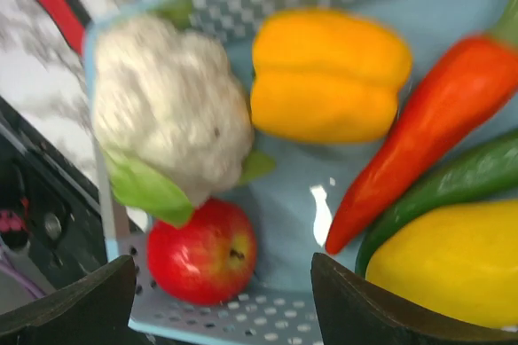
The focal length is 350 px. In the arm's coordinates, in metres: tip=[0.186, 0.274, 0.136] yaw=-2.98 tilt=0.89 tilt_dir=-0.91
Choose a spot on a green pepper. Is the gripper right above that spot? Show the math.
Green pepper: pixel (483, 172)
Spot straight below the gripper: (312, 223)
Error right in the image ≈ 0.098 m
Error up in the image ≈ 0.036 m
Image right, in the arm's axes = (cos(yaw), sin(yaw)) = (cos(-2.98), sin(-2.98)) = (-0.987, -0.161)
Image up, in the arm's axes = (-sin(yaw), cos(yaw)) = (0.161, -0.987)
Move = error right · image right + error up · image up = 0.098 · (-0.987, -0.161) + 0.036 · (0.161, -0.987) = (-0.091, -0.051) m
Goal = tip + move = (0.186, 0.274) + (-0.091, -0.051) = (0.095, 0.223) m
Length of the move = √((-0.091)² + (-0.051)²) = 0.104 m
Lined up (within 0.02 m)? 0.104 ≥ 0.02, so no
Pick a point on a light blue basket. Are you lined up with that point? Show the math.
Light blue basket: pixel (270, 323)
Spot straight below the gripper: (312, 223)
Error right in the image ≈ -0.013 m
Error up in the image ≈ -0.061 m
Image right, in the arm's axes = (cos(yaw), sin(yaw)) = (cos(-2.98), sin(-2.98)) = (-0.987, -0.161)
Image up, in the arm's axes = (-sin(yaw), cos(yaw)) = (0.161, -0.987)
Move = error right · image right + error up · image up = -0.013 · (-0.987, -0.161) + (-0.061) · (0.161, -0.987) = (0.003, 0.062) m
Goal = tip + move = (0.186, 0.274) + (0.003, 0.062) = (0.189, 0.336) m
Length of the move = √(0.003² + 0.062²) = 0.062 m
Lined up (within 0.02 m)? 0.062 ≥ 0.02, so no
